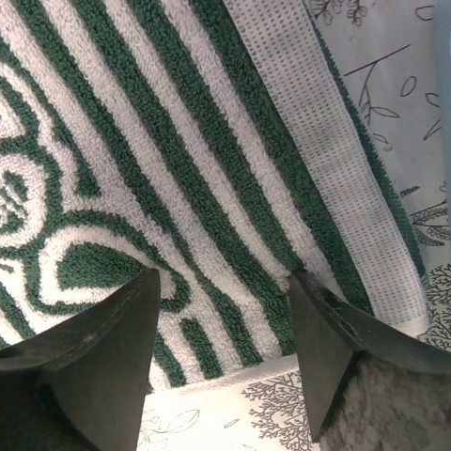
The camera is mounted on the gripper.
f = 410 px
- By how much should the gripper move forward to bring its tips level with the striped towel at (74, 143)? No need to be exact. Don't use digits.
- one inch
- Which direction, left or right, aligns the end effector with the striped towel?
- left
